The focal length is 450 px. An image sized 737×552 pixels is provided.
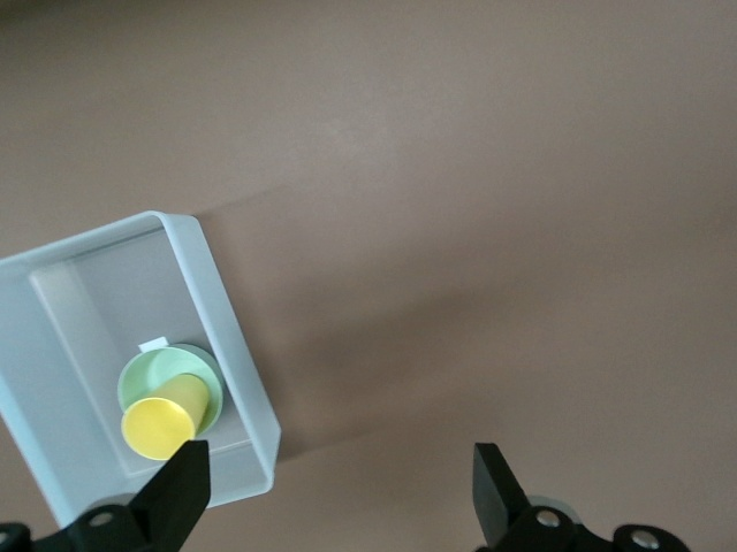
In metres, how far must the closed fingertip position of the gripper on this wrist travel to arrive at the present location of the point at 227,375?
0.324

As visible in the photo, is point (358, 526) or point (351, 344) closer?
point (351, 344)

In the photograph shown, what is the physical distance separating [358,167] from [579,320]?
1.098 ft

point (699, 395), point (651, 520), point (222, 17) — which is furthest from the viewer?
point (651, 520)

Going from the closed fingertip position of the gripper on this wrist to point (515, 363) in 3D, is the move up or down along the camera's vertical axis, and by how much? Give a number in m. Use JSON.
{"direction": "down", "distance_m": 0.045}

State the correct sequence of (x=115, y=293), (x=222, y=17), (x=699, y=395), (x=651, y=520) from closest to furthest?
(x=222, y=17) → (x=115, y=293) → (x=699, y=395) → (x=651, y=520)

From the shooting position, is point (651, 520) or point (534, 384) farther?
point (651, 520)

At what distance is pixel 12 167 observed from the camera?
514 millimetres

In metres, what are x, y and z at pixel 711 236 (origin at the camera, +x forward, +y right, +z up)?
(0.537, 0.412, 0.054)

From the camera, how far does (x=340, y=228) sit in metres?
0.532

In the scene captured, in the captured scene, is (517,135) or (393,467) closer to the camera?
(517,135)

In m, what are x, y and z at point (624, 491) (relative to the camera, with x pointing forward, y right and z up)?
(0.622, 0.355, -0.297)

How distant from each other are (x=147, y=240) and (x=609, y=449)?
2.165 ft

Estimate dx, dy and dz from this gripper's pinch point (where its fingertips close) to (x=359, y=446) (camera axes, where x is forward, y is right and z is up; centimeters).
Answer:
(43.8, -0.6, -16.2)

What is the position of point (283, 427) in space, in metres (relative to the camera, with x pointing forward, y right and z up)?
(0.593, -0.118, -0.195)

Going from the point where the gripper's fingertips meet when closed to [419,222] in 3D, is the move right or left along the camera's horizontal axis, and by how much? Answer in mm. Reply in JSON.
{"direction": "right", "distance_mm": 67}

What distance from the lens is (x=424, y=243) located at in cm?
53.7

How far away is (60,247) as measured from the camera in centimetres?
45.1

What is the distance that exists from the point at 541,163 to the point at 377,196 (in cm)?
19.5

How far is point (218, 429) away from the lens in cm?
59.5

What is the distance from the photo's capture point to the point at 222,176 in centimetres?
51.8

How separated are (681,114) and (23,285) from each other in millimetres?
796

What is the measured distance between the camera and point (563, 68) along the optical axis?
492 millimetres

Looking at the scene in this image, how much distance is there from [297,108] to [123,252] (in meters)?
0.271

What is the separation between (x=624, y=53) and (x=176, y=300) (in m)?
0.593

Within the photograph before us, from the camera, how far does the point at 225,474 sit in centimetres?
55.5

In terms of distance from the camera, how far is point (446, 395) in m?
0.584
